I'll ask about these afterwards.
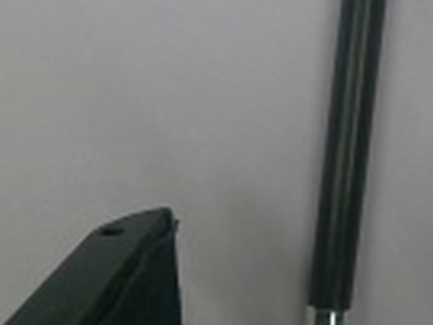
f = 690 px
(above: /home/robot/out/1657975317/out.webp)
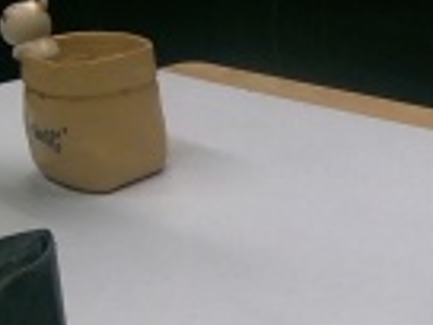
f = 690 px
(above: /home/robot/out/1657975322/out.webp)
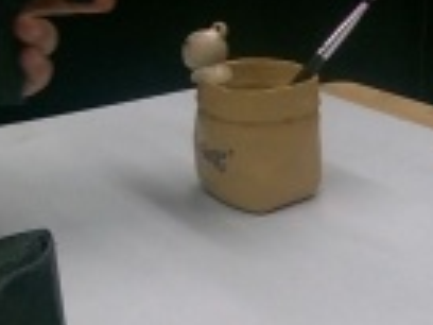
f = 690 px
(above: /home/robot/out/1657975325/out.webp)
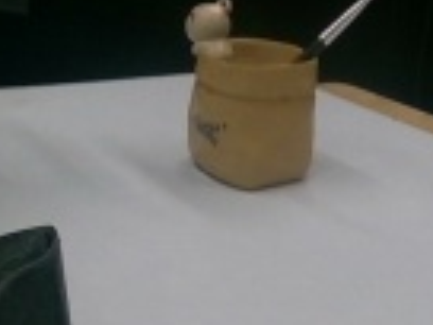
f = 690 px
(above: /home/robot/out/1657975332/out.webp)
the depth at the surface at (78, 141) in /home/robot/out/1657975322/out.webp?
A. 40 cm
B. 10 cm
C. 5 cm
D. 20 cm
A. 40 cm
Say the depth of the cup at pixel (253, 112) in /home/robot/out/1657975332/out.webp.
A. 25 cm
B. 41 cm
B. 41 cm
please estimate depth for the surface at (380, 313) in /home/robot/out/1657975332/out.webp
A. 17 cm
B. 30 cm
B. 30 cm
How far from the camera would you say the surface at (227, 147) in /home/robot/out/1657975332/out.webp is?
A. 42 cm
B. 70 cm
A. 42 cm
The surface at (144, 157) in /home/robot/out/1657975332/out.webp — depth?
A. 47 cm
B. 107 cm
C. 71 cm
A. 47 cm
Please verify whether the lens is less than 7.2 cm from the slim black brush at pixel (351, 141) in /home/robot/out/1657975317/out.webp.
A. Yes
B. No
B. No
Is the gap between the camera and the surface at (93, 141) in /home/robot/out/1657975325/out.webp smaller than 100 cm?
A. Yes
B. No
A. Yes
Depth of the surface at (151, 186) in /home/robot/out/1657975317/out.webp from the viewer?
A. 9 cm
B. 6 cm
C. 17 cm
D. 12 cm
D. 12 cm
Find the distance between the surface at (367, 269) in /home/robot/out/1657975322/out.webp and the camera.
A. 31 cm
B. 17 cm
A. 31 cm
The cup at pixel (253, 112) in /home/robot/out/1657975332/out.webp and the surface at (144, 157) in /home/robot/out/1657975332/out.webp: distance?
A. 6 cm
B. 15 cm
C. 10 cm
C. 10 cm
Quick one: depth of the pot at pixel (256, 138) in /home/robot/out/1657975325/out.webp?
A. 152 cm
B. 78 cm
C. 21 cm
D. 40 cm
D. 40 cm
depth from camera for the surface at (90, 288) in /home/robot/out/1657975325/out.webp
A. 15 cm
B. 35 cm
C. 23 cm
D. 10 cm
B. 35 cm
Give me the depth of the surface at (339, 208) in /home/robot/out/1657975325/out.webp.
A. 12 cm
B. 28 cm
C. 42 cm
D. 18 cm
C. 42 cm
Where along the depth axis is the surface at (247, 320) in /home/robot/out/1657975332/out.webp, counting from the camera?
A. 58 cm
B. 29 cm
B. 29 cm
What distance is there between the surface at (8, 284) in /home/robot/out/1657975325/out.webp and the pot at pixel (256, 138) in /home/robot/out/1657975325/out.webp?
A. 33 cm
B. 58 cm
A. 33 cm
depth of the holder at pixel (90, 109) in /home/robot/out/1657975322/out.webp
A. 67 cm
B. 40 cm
B. 40 cm
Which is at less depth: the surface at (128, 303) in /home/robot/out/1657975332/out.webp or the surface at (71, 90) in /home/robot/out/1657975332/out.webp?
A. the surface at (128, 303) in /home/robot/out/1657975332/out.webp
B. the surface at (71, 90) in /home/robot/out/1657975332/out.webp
A. the surface at (128, 303) in /home/robot/out/1657975332/out.webp
